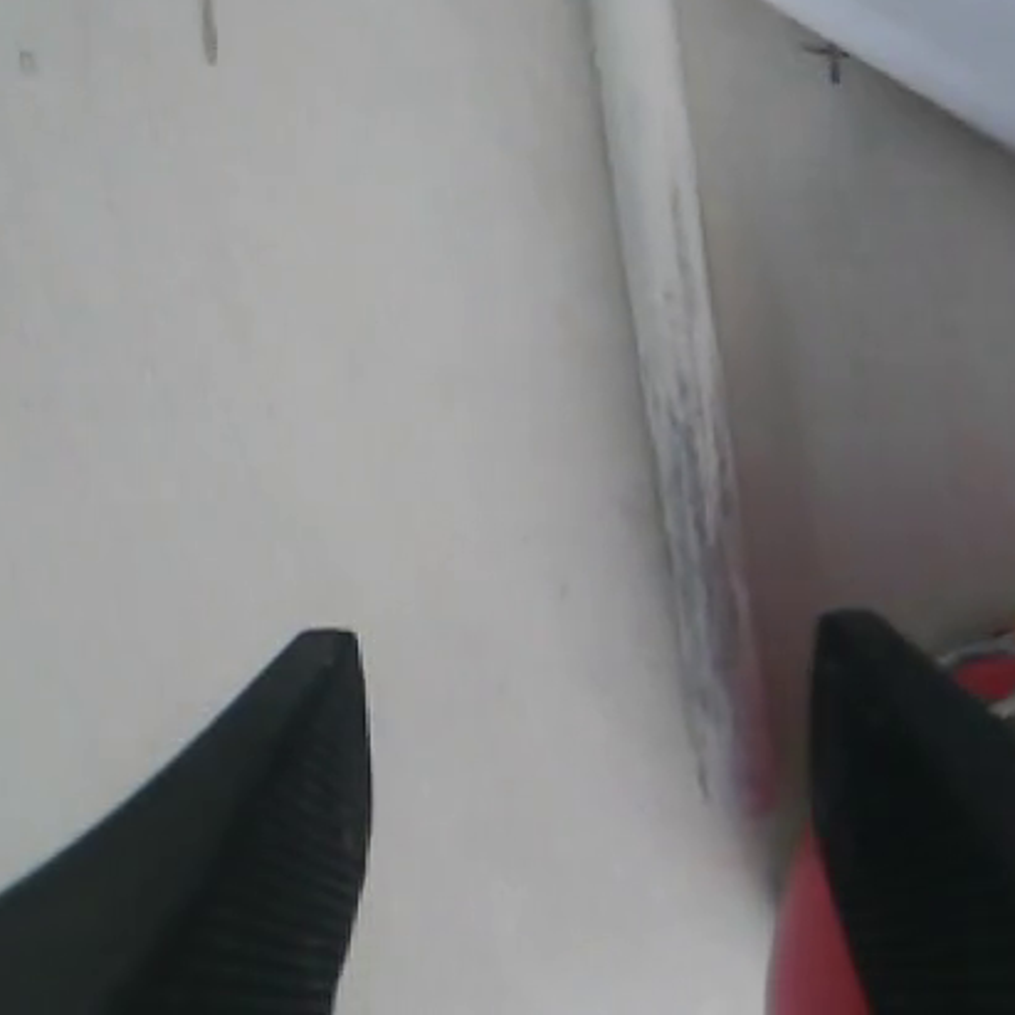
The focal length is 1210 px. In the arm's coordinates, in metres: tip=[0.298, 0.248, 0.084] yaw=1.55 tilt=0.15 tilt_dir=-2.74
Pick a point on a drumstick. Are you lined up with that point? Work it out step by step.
Drumstick: pixel (665, 346)
Going straight down, the gripper lands at: (604, 433)
Offset right in the image ≈ 0.011 m
Offset up in the image ≈ 0.018 m
Image right, in the arm's axes = (cos(yaw), sin(yaw)) = (cos(1.55), sin(1.55)) = (0.021, 1.000)
Image up, in the arm's axes = (-sin(yaw), cos(yaw)) = (-1.000, 0.021)
Move = offset right × image right + offset up × image up = 0.011 × (0.021, 1.000) + 0.018 × (-1.000, 0.021) = (-0.018, 0.011) m
Goal = tip + move = (0.298, 0.248) + (-0.018, 0.011) = (0.280, 0.259) m
Distance to move = √((-0.018)² + 0.011²) = 0.021 m
Lined up (within 0.02 m)? 0.021 ≥ 0.02, so no
